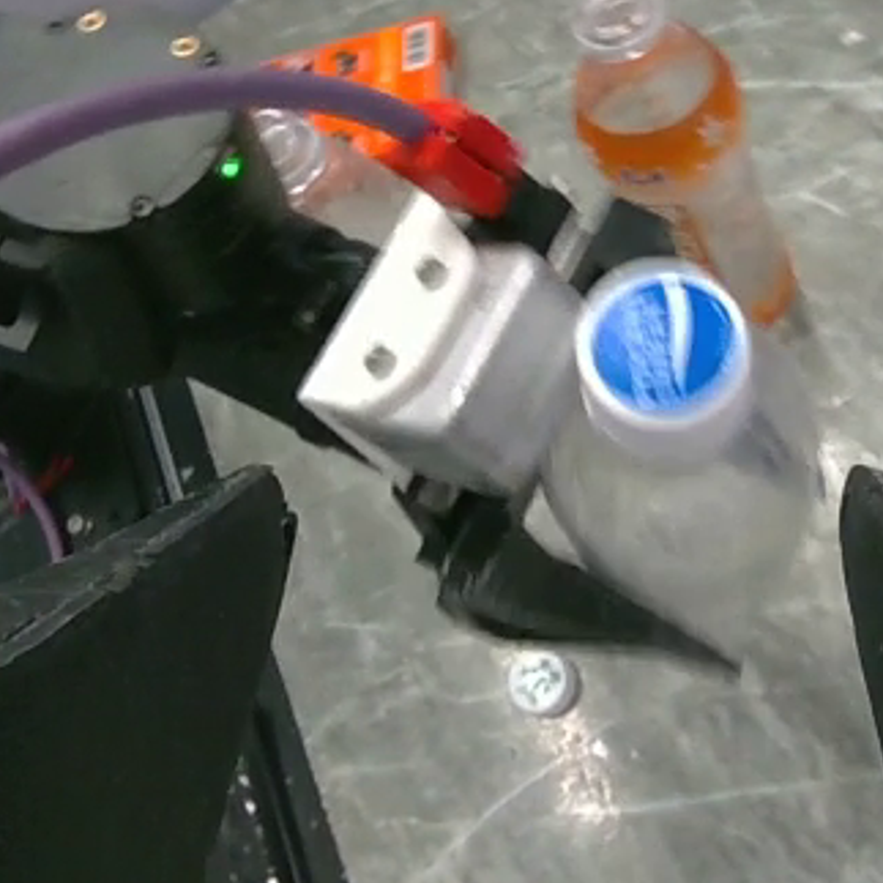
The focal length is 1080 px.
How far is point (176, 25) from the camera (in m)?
0.23
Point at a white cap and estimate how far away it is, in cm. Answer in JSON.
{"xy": [665, 340], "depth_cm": 17.8}
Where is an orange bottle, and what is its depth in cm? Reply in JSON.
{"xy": [660, 94], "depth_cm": 38.2}
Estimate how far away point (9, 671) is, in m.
0.08
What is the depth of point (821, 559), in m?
0.49
